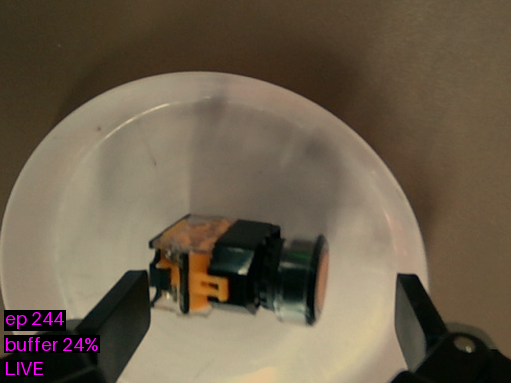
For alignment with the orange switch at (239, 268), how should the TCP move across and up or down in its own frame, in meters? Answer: 0.014 to the left and 0.009 up
